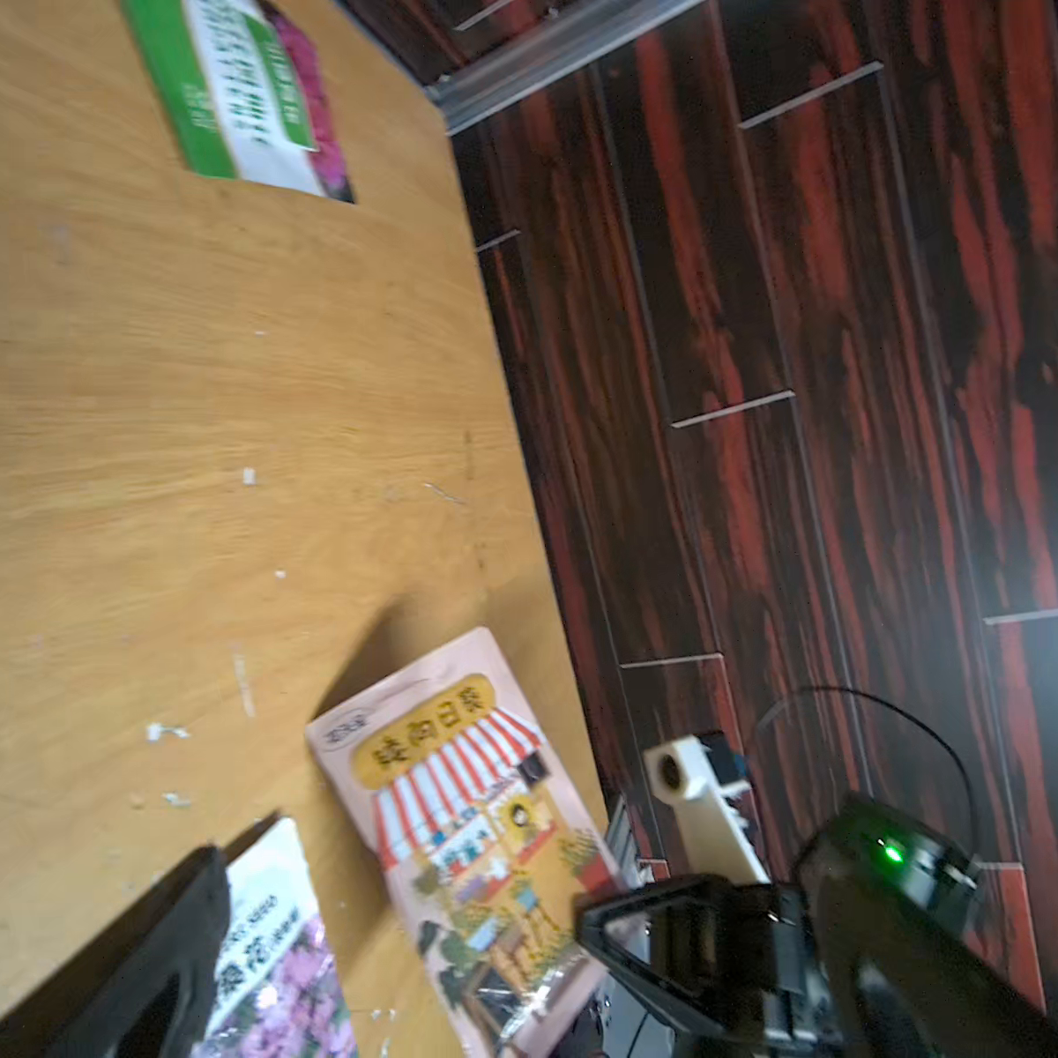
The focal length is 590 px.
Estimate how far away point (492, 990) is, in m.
0.265
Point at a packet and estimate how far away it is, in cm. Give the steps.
Location: (456, 791)
Endpoints: (391, 901), (582, 805)
Size in pixels = sqrt((582 - 391)^2 + (901 - 805)^2) = 214 px
Physical size ≈ 11.2 cm
Distance = focal length * physical size / size in pixels = 590 * 11.2 / 214 = 30.9 cm
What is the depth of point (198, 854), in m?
0.088
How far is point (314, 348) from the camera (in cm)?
33.9
